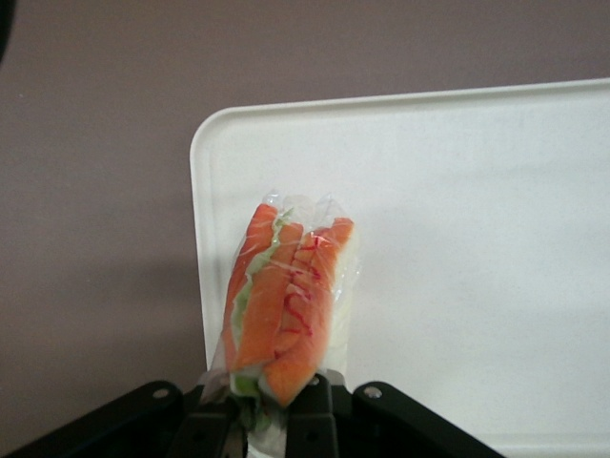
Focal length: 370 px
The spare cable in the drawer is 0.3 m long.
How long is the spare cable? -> The spare cable is 0.3 m long.
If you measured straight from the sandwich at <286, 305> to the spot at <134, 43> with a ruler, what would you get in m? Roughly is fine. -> 0.25 metres.
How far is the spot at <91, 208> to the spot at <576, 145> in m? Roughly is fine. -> 0.36 metres.
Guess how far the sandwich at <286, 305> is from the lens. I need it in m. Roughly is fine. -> 0.13 metres.
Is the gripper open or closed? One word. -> Closed
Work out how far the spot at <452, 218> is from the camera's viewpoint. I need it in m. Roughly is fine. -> 0.26 metres.
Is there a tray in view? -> Yes, there is a tray in view.
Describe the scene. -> A black gripper is at the bottom of the view, with an orange and green food-like item in clear plastic wrap between its fingers. Behind it is an off-white tray with rounded corners, resting on a plain brownish-grey surface.
